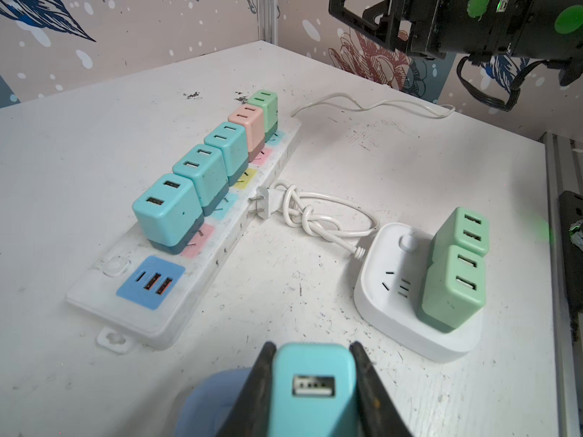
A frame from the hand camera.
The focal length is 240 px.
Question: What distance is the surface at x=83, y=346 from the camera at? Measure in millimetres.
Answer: 192mm or so.

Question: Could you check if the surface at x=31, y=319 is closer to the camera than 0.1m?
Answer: No.

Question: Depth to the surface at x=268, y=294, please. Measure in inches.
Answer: Looks like 8.7in.

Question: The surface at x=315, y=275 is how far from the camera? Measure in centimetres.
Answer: 23.4cm, roughly.

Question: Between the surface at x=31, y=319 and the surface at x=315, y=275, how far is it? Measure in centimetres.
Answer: About 22.1cm apart.

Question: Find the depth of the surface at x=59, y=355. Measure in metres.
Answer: Its depth is about 0.188m.

